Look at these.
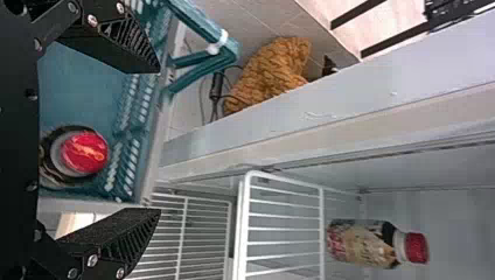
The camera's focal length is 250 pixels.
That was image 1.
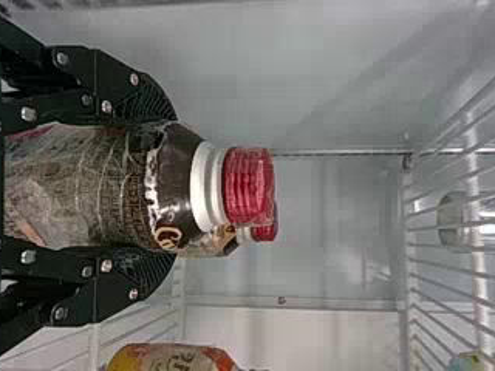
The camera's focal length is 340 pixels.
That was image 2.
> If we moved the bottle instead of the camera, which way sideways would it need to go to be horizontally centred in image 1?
left
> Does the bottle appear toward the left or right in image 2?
left
